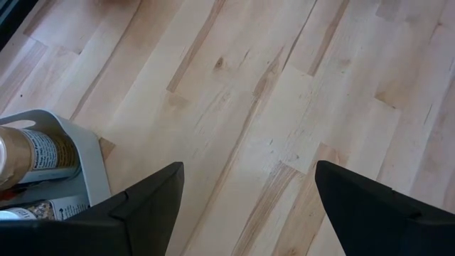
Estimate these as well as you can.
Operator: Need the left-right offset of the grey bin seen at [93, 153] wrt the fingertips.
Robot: Left 174 millimeters.
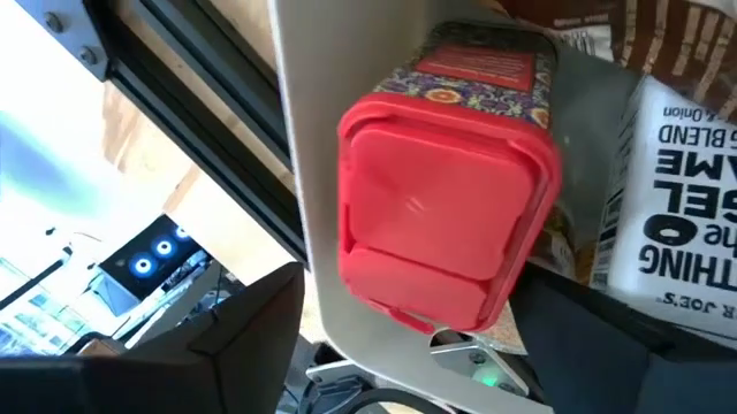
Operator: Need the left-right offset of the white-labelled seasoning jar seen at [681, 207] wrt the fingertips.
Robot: Right 58 millimeters.
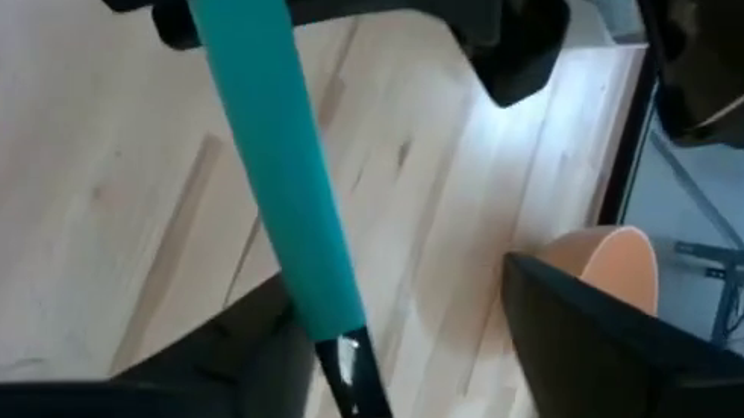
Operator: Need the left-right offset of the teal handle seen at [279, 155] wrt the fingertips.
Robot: Left 25 millimeters.
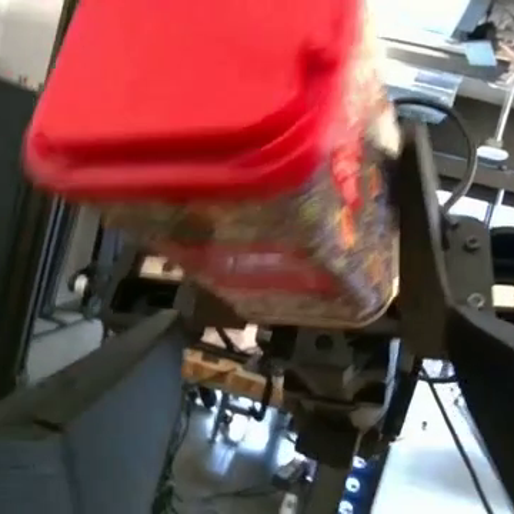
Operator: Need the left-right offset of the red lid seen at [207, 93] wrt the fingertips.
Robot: Left 19 millimeters.
